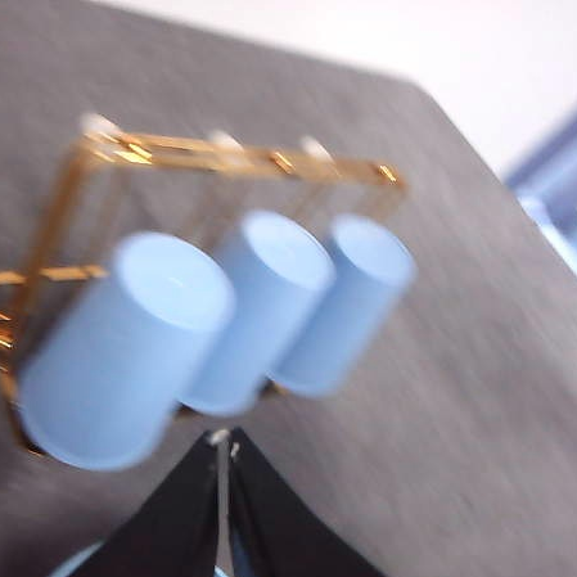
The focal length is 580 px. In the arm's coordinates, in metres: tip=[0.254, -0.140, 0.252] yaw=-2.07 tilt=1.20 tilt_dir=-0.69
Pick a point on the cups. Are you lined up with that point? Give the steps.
Cups: pixel (125, 354)
Spot straight below the gripper: below the picture
Gap right in the picture ~ -0.003 m
Gap up in the picture ~ 0.101 m
Picture right, in the arm's axes = (cos(yaw), sin(yaw)) = (cos(-2.07), sin(-2.07)) = (-0.479, -0.878)
Picture up, in the arm's axes = (-sin(yaw), cos(yaw)) = (0.878, -0.479)
Move = gap right * picture right + gap up * picture up = -0.003 * (-0.479, -0.878) + 0.101 * (0.878, -0.479) = (0.090, -0.046) m
Target = tip + move = (0.254, -0.140) + (0.090, -0.046) = (0.344, -0.186) m
Distance to move = sqrt(0.090**2 + (-0.046)**2) = 0.101 m
Lined up (within 0.02 m)? 0.101 >= 0.02, so no
